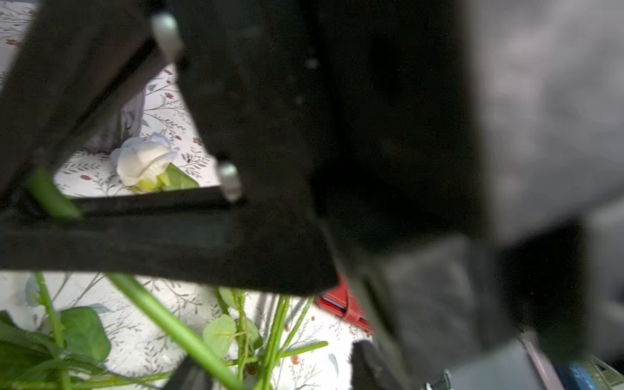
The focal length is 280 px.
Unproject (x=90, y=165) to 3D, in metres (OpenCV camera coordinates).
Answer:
(-0.251, -0.031, 0.290)

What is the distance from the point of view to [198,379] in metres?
0.07

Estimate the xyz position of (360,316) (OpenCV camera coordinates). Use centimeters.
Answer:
(6.2, 15.3, 39.0)

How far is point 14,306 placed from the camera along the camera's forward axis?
0.18 metres

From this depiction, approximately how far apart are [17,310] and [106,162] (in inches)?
6.63

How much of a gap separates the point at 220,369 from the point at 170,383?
0.01 m

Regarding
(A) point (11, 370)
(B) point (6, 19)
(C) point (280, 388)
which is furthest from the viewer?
(B) point (6, 19)

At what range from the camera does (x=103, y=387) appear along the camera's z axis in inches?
7.59

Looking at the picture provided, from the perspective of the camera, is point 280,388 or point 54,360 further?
point 280,388

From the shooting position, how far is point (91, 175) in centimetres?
28.4

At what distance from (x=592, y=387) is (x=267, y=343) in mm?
697

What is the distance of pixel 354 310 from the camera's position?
38.9 centimetres

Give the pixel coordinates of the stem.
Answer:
(180,328)

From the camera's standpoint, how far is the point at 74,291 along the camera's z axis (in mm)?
215

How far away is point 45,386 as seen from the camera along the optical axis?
164 mm

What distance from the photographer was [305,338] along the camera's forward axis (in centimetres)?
33.6

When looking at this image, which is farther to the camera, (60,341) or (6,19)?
(6,19)
